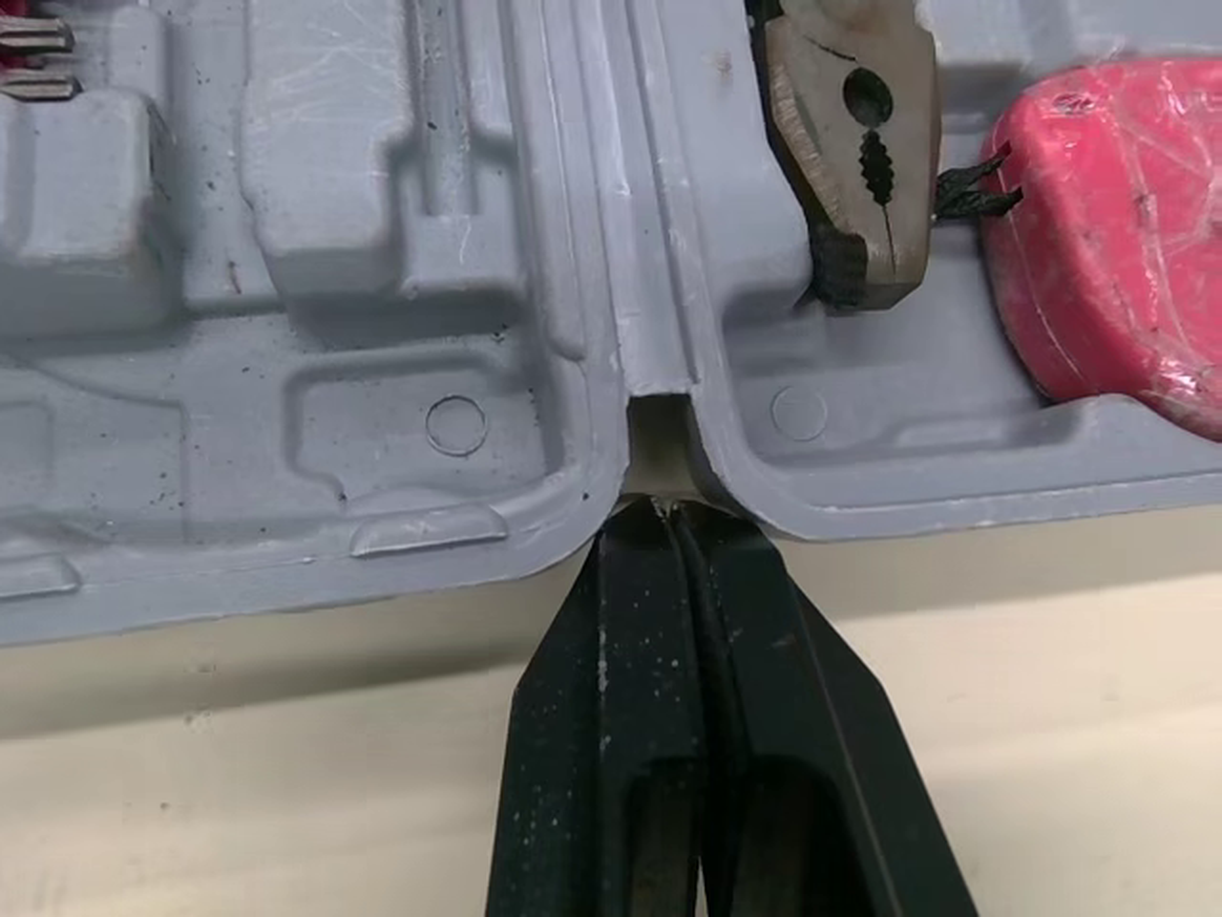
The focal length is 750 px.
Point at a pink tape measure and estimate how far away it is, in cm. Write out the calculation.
Location: (1117, 201)
Edge pixels: (1100, 63), (1100, 394)
Apparent size = 394 - 63 = 331 px
Physical size ≈ 4.6 cm
Depth = focal length × physical size / apparent size = 750 × 4.6 / 331 = 10.4 cm
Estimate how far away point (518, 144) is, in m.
0.094
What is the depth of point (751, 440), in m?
0.100
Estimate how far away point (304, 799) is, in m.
0.091
